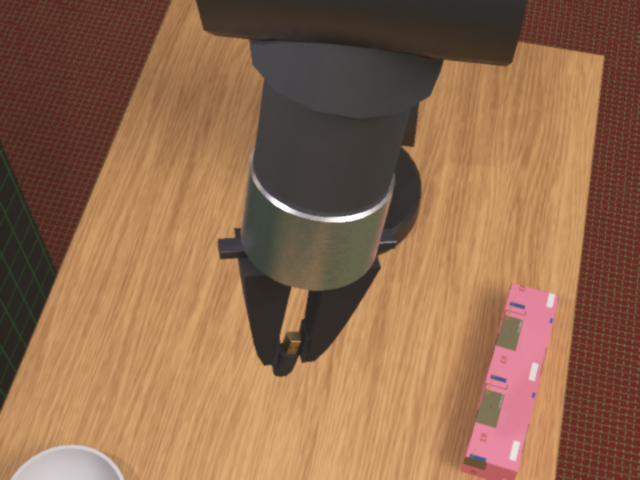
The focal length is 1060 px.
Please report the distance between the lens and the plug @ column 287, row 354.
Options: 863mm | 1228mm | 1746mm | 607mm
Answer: 607mm
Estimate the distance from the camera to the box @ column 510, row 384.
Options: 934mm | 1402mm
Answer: 934mm
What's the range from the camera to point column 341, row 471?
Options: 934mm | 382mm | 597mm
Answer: 934mm
